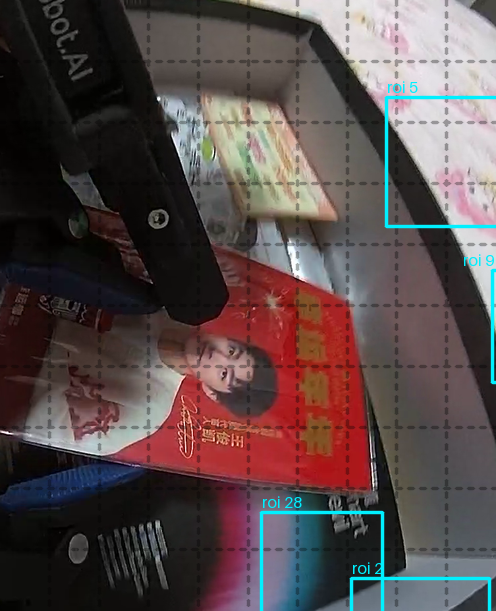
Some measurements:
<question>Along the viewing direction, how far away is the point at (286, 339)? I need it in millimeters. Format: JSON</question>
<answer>{"estimate_mm": 136}</answer>
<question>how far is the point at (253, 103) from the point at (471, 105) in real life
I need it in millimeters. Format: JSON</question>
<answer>{"estimate_mm": 366}</answer>
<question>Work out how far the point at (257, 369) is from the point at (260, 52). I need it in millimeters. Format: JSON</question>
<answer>{"estimate_mm": 205}</answer>
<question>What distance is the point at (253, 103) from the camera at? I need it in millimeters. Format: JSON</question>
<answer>{"estimate_mm": 241}</answer>
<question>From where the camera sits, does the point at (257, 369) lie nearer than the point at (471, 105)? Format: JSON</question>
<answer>{"estimate": true}</answer>
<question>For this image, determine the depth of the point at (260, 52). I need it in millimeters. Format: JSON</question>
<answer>{"estimate_mm": 221}</answer>
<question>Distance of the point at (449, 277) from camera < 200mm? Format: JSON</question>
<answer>{"estimate": true}</answer>
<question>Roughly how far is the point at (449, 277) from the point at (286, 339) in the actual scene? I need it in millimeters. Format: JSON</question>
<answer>{"estimate_mm": 65}</answer>
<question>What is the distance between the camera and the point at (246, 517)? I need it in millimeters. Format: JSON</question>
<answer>{"estimate_mm": 127}</answer>
